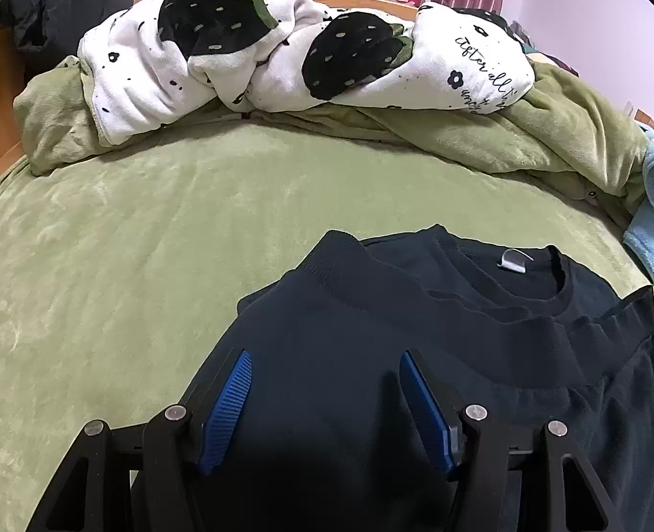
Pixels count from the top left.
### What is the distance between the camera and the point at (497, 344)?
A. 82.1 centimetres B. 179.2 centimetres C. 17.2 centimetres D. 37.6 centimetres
C. 17.2 centimetres

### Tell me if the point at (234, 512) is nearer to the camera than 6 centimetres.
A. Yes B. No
B. No

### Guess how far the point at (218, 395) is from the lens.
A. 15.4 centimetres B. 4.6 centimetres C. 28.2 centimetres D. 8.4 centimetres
D. 8.4 centimetres

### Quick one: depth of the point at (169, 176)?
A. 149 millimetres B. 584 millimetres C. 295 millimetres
C. 295 millimetres

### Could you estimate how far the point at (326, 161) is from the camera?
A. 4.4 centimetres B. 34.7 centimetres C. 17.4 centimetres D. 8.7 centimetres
B. 34.7 centimetres

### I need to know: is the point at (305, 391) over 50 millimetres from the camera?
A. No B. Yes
B. Yes

